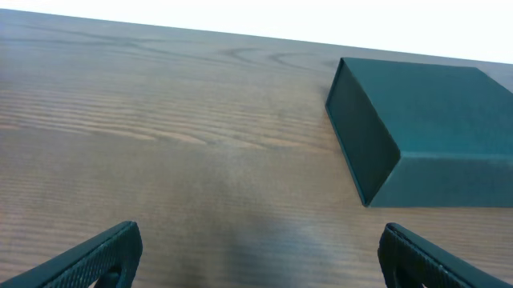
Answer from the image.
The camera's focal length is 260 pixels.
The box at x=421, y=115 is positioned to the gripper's right.
